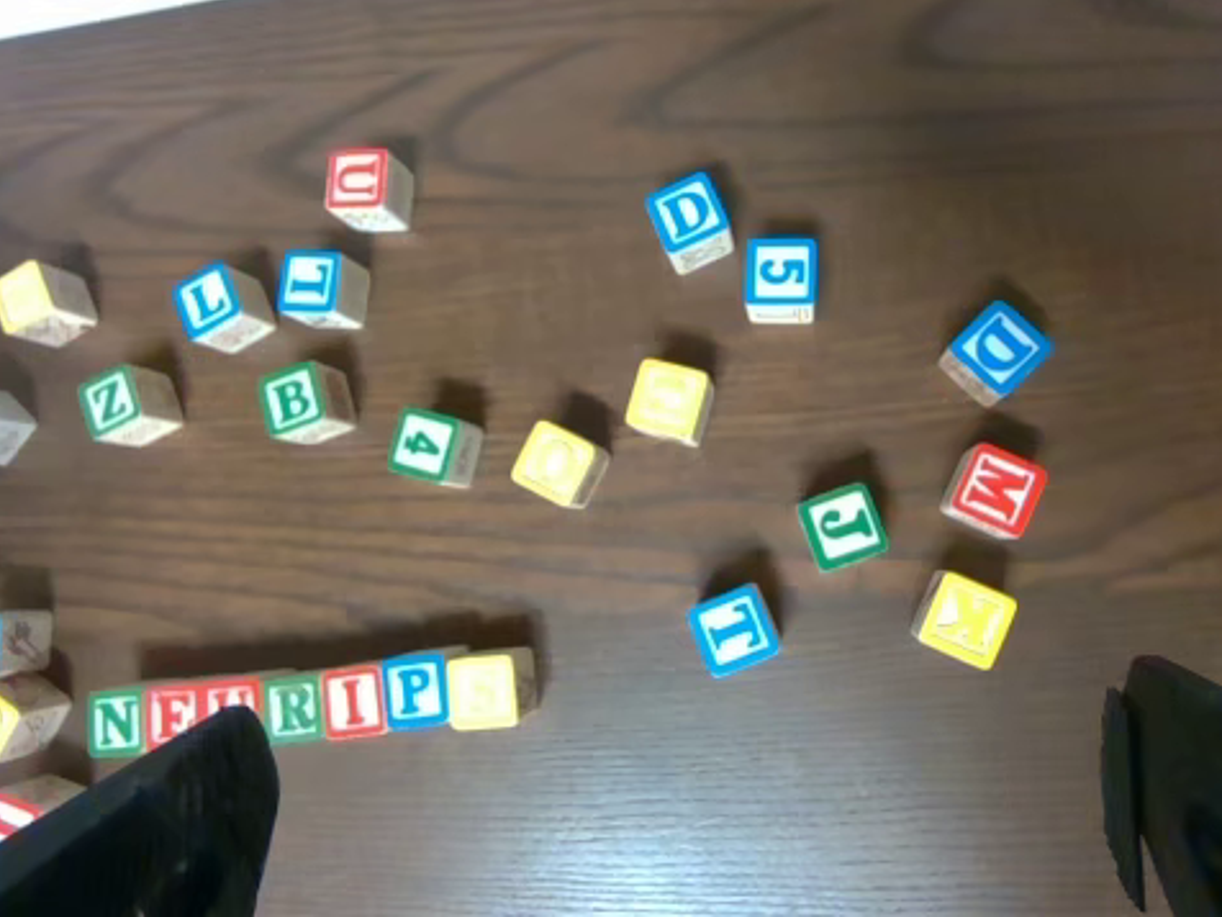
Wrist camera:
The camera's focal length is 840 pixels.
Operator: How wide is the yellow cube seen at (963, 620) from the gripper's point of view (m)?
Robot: 0.035m.
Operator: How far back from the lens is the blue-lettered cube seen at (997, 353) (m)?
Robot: 0.341m.
